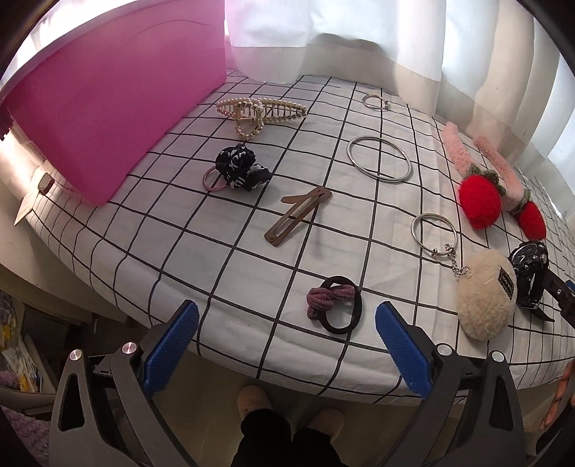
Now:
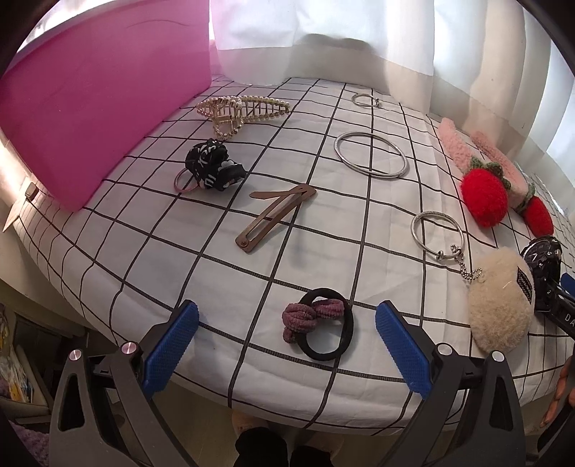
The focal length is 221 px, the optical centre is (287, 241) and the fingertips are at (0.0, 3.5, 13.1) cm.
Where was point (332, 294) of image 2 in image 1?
[345, 281]
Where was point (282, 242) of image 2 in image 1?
[304, 238]
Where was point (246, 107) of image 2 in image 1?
[265, 108]
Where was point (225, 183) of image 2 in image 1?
[254, 185]
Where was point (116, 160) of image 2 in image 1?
[140, 155]
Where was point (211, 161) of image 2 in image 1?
[242, 165]
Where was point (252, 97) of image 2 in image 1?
[271, 100]
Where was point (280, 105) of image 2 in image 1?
[297, 108]
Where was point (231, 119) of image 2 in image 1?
[253, 121]
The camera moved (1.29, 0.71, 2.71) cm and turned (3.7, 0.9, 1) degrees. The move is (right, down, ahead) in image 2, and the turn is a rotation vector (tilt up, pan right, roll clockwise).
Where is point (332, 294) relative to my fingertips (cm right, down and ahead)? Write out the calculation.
In image 1: (345, 281)
Lens distortion: too large to triangulate
Estimated depth ≈ 11.2 cm
Right of the camera = (x − centre x) × depth ÷ focal length = (332 − 287) × 11.2 ÷ 221 = 2.3 cm
Down from the camera = (y − centre y) × depth ÷ focal length = (294 − 241) × 11.2 ÷ 221 = 2.7 cm
From the fingertips = (right, down, depth) − fingertips = (2.3, 2.7, 11.2) − (0.0, 3.5, 13.1) = (2.3, -0.8, -1.9) cm
Would the fingertips close on that exact spot? maybe
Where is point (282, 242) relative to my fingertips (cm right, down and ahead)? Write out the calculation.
In image 1: (304, 238)
Lens distortion: small
Corrected for the turn = (304, 238) rotated by (-3.7, -0.9, -1) degrees = (301, 252)
Disparity in x = 301 − 282 = 19 px
Pixels from centre = 301 − 287 = 14 px
Depth = (focal length × move right − pixels from centre × move ahead) ÷ disparity = (221 × 1.29 − 14 × 2.71) ÷ 19 = (285.09 − 37.94) ÷ 19 = 247.15 ÷ 19 = 13.0 cm
Right of the camera = (x − centre x) × depth ÷ focal length = (282 − 287) × 13.0 ÷ 221 = -0.3 cm
Down from the camera = (y − centre y) × depth ÷ focal length = (242 − 241) × 13.0 ÷ 221 = 0.1 cm
From the fingertips = (right, down, depth) − fingertips = (-0.3, 0.1, 13.0) − (0.0, 3.5, 13.1) = (-0.3, -3.4, -0.1) cm
Would the fingertips close on that exact spot? no
